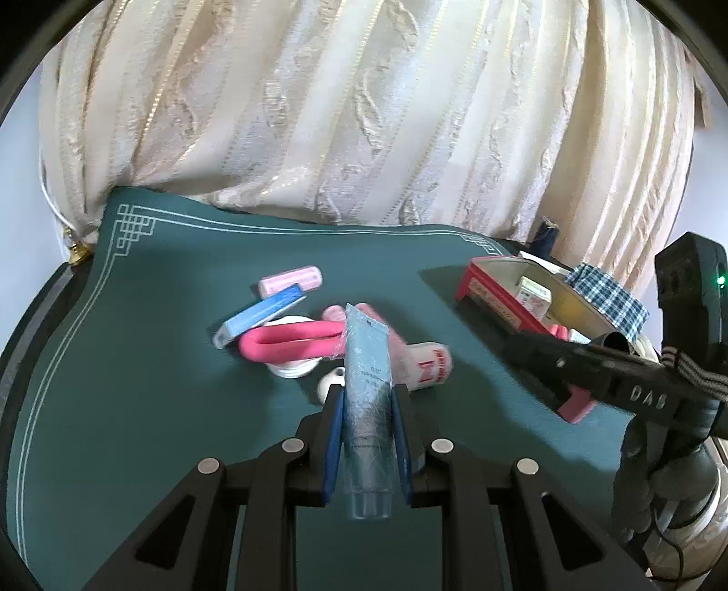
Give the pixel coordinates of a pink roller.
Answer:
(291, 282)

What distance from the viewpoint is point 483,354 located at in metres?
0.297

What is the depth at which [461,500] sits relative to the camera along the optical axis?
0.055 metres

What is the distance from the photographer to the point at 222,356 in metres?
0.236

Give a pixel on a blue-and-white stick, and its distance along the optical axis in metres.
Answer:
(262, 314), 0.224 metres

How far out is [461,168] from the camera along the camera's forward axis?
0.494m

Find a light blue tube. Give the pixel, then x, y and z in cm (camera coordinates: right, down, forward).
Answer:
[364,355], at (-0.2, 1.7, 12.9)

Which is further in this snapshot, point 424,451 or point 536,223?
point 536,223

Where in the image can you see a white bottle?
[428,364]

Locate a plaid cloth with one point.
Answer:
(610,296)

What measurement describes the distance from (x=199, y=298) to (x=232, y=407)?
160 millimetres

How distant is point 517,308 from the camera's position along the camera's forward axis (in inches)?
11.17

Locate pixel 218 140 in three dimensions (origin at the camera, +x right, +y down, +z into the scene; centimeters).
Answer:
(-20.6, -24.7, 28.7)

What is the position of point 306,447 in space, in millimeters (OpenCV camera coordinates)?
(-19, 40, 79)

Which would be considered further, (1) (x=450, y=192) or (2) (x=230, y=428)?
(1) (x=450, y=192)

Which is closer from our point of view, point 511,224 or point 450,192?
point 450,192

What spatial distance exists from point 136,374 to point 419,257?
0.432 meters

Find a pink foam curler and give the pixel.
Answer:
[291, 343]

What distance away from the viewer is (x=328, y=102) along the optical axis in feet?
1.093

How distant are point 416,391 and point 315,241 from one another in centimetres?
30.5

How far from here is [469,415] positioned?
0.230 meters

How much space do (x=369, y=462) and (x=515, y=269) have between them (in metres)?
0.430

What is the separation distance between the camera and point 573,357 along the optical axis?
0.388ft
